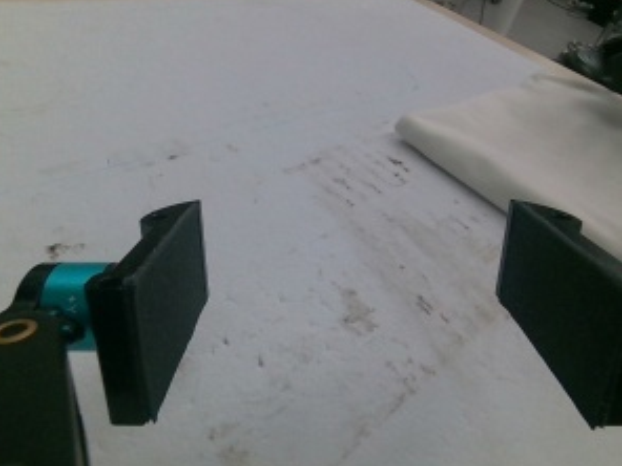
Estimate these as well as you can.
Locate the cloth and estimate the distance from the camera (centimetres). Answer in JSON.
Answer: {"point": [591, 152], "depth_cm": 29}
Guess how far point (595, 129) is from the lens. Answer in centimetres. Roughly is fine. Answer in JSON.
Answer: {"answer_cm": 30}
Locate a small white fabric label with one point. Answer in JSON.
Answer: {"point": null}
